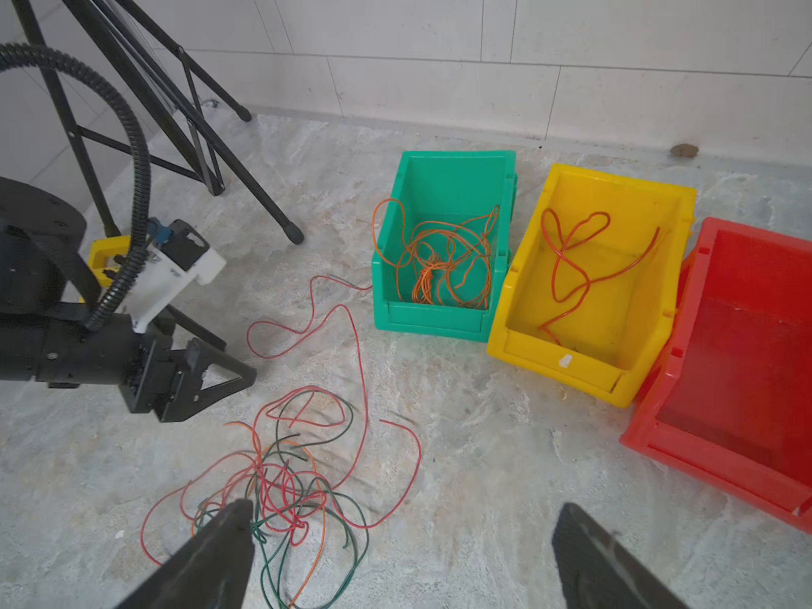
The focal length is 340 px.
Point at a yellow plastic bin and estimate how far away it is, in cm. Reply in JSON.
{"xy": [612, 337], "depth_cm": 33.0}
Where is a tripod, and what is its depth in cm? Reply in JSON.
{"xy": [121, 41], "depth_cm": 32.3}
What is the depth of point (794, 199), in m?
0.36
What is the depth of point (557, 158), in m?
0.44
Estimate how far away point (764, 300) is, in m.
0.30
